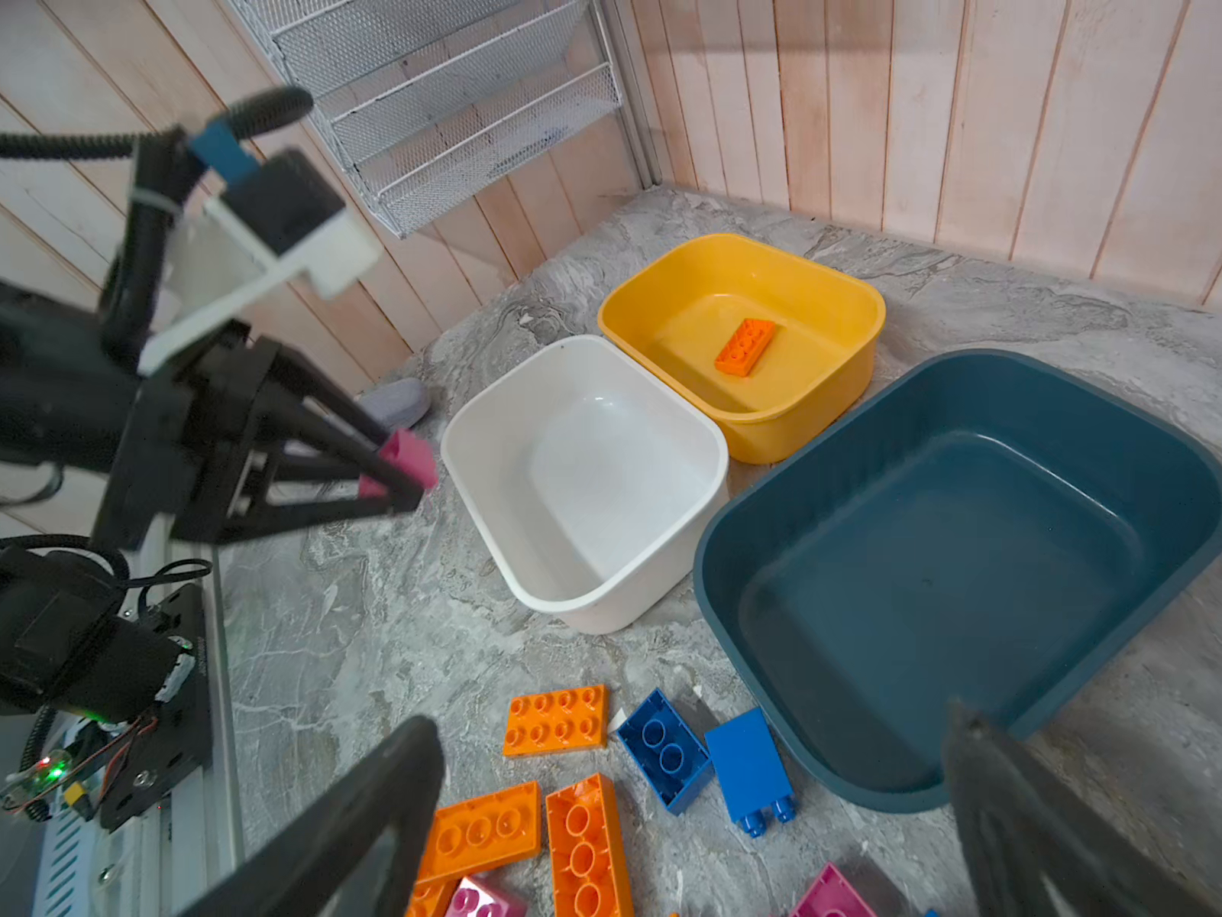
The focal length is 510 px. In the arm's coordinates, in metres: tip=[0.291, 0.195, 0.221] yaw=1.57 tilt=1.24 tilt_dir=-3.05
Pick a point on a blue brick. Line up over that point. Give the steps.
Blue brick: pixel (656, 737)
Spot straight below the gripper: (797, 877)
Error right in the picture ~ -0.068 m
Error up in the picture ~ 0.060 m
Picture right, in the arm's axes = (cos(yaw), sin(yaw)) = (cos(1.57), sin(1.57)) = (0.001, 1.000)
Picture up, in the arm's axes = (-sin(yaw), cos(yaw)) = (-1.000, 0.001)
Move = error right * picture right + error up * picture up = -0.068 * (0.001, 1.000) + 0.060 * (-1.000, 0.001) = (-0.060, -0.068) m
Goal = tip + move = (0.291, 0.195) + (-0.060, -0.068) = (0.231, 0.127) m
Distance to move = sqrt((-0.060)**2 + (-0.068)**2) = 0.091 m
Already lined up (within 0.02 m)? 0.091 >= 0.02, so no
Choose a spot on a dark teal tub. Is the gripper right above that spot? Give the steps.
Dark teal tub: pixel (957, 552)
Spot straight below the gripper: (797, 877)
Error right in the picture ~ 0.121 m
Error up in the picture ~ 0.141 m
Picture right, in the arm's axes = (cos(yaw), sin(yaw)) = (cos(1.57), sin(1.57)) = (0.001, 1.000)
Picture up, in the arm's axes = (-sin(yaw), cos(yaw)) = (-1.000, 0.001)
Move = error right * picture right + error up * picture up = 0.121 * (0.001, 1.000) + 0.141 * (-1.000, 0.001) = (-0.141, 0.121) m
Goal = tip + move = (0.291, 0.195) + (-0.141, 0.121) = (0.150, 0.316) m
Distance to move = sqrt((-0.141)**2 + 0.121**2) = 0.186 m
Lined up (within 0.02 m)? 0.186 >= 0.02, so no
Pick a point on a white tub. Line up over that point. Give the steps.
White tub: pixel (585, 460)
Spot straight below the gripper: (797, 877)
Error right in the picture ~ -0.141 m
Error up in the picture ~ 0.279 m
Picture right, in the arm's axes = (cos(yaw), sin(yaw)) = (cos(1.57), sin(1.57)) = (0.001, 1.000)
Picture up, in the arm's axes = (-sin(yaw), cos(yaw)) = (-1.000, 0.001)
Move = error right * picture right + error up * picture up = -0.141 * (0.001, 1.000) + 0.279 * (-1.000, 0.001) = (-0.279, -0.141) m
Goal = tip + move = (0.291, 0.195) + (-0.279, -0.141) = (0.012, 0.054) m
Distance to move = sqrt((-0.279)**2 + (-0.141)**2) = 0.313 m
Already lined up (within 0.02 m)? 0.313 >= 0.02, so no
